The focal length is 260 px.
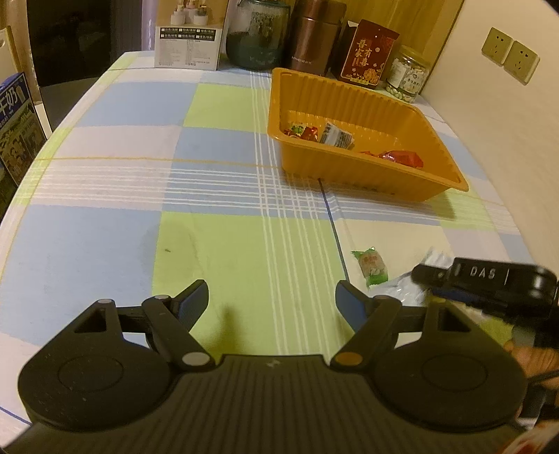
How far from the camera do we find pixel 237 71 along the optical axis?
1.543 feet

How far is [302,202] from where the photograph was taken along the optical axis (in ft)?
0.95

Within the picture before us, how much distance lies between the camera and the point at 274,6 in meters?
0.38

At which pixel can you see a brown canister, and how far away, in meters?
[311, 38], 0.447 meters

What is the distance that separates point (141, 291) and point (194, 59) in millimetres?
449

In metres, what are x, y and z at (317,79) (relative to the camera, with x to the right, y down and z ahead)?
(0.070, -0.226, 0.370)

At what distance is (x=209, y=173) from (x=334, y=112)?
24.7 cm

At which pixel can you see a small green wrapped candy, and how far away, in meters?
(372, 267), 0.240 meters

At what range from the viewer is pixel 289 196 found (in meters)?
0.29

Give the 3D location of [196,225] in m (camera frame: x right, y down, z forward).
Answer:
(-0.072, 0.004, 0.240)

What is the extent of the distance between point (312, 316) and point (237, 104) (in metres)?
0.33

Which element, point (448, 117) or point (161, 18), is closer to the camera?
point (161, 18)

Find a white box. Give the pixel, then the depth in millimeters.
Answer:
(189, 42), 396 millimeters

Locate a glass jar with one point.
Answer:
(257, 35)

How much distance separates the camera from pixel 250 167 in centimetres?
30.3

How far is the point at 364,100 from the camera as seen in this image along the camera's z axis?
38.9cm

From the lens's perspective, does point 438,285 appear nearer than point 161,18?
Yes

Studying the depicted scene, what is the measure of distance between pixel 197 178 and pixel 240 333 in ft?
0.56

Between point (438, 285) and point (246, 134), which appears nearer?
point (438, 285)

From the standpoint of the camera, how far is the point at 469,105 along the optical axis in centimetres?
49.0

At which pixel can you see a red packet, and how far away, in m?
[367, 52], 0.479 m

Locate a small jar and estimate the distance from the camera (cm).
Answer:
[407,75], 52.1 cm

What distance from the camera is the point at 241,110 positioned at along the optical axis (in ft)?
1.24
